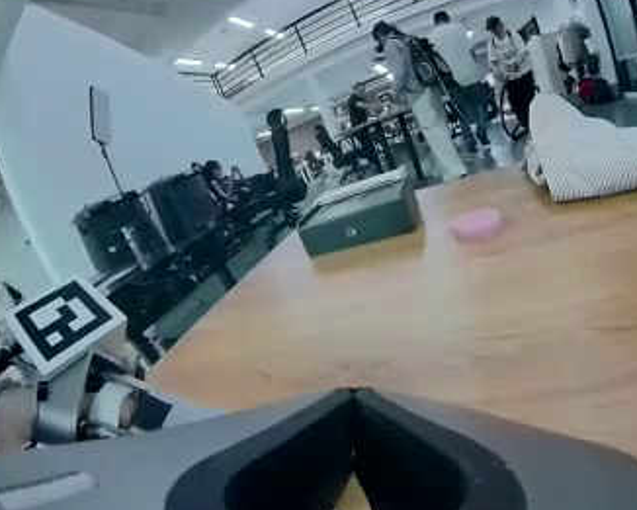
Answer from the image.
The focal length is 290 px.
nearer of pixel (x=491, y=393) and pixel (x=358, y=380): pixel (x=491, y=393)
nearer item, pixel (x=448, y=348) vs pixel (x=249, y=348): pixel (x=448, y=348)
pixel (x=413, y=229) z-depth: 53 cm
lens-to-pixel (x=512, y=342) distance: 22 cm
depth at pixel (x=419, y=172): 279 cm
